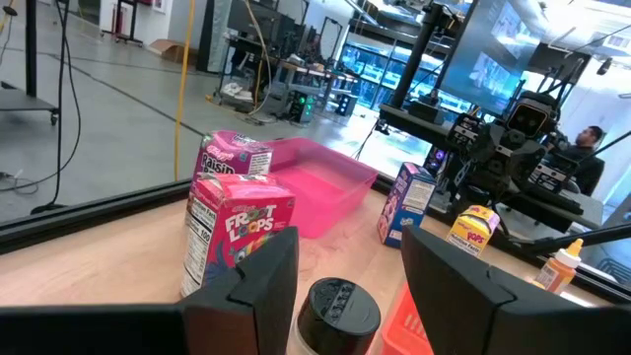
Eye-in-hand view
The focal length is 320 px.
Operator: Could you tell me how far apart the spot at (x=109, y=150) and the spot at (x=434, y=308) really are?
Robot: 2.70 metres
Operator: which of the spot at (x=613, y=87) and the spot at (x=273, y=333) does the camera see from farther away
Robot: The spot at (x=613, y=87)
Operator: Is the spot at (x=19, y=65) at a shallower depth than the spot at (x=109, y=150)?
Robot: No
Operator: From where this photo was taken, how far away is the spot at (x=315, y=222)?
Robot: 0.45 metres
